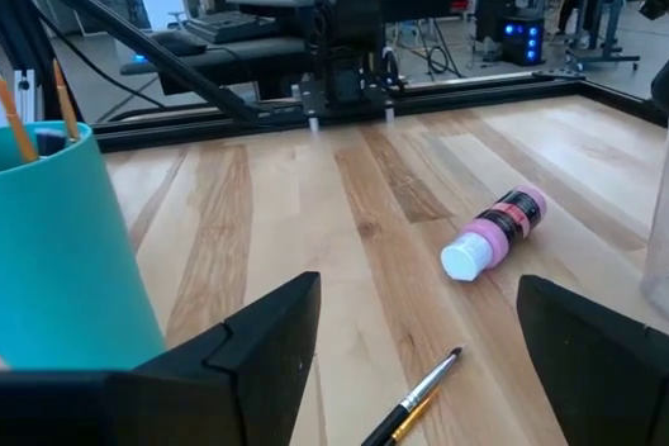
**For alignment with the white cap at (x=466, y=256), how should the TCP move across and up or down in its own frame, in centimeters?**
Go 4.3 cm to the right and 5.9 cm down.

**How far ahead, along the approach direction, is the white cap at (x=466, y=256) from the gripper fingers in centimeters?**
Approx. 14.2 cm.

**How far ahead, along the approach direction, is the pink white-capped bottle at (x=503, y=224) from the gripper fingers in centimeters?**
Approx. 16.4 cm.

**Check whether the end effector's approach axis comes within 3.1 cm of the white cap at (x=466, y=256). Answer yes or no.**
No.

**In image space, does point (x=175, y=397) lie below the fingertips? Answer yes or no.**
Yes.

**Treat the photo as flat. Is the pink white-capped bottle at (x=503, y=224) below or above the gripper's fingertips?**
In the photo, the pink white-capped bottle at (x=503, y=224) is above the gripper's fingertips.

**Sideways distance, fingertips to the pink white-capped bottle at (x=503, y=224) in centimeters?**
7.2 cm to the right or so.

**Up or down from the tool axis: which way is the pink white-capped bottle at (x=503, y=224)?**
The gripper should go down.

